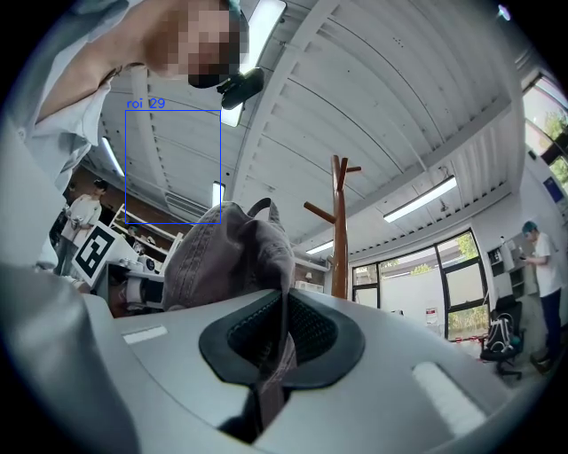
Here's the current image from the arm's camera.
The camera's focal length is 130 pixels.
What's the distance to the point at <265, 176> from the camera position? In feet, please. 6.8 ft.
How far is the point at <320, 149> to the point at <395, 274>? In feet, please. 11.9 ft.
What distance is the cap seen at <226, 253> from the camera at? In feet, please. 0.4 ft.
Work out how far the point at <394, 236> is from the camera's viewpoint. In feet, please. 9.2 ft.
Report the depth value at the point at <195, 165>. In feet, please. 6.8 ft.
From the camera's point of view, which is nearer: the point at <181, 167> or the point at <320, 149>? The point at <320, 149>.
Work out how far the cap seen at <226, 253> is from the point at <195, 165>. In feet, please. 9.0 ft.
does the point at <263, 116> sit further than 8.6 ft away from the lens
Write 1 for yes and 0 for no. 0
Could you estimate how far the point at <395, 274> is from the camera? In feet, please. 9.4 ft.
